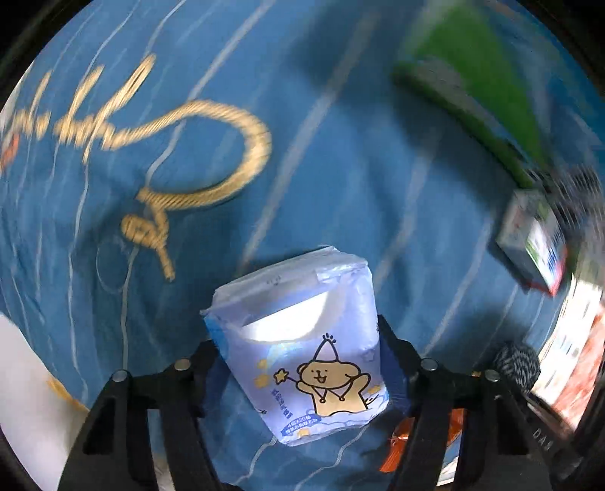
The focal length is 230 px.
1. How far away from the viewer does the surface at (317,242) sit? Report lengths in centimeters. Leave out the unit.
12.7
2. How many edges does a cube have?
A cube has 12 edges.
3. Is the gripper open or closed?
The gripper is open, with its jaws apart.
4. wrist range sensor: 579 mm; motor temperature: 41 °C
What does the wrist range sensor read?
579 mm
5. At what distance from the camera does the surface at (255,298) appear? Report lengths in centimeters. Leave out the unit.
8.7
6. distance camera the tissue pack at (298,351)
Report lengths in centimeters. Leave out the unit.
9.1
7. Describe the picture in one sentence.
A gripper is positioned at a light purple soft pack with a cartoon character on it, over blue fabric with pale lines and gold embroidery, with various other items at the right.
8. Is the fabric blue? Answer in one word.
Yes
